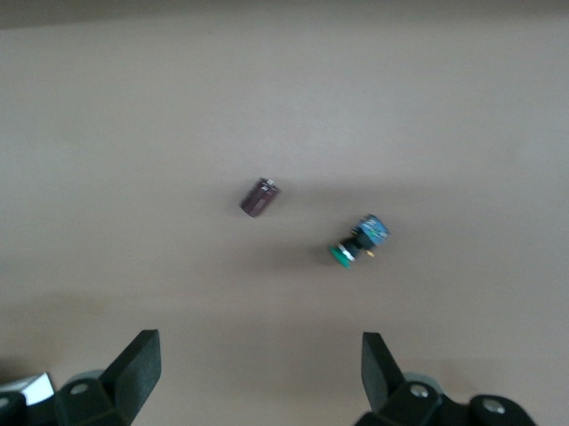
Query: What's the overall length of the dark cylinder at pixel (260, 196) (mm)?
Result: 55 millimetres end to end.
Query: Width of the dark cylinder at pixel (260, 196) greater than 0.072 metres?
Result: no
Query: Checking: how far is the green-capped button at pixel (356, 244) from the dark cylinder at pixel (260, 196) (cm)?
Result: Approximately 14.8 centimetres.
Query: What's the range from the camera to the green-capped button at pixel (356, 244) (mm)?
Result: Somewhere near 476 millimetres.
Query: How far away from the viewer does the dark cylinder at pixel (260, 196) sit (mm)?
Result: The camera is 470 millimetres from the dark cylinder at pixel (260, 196).
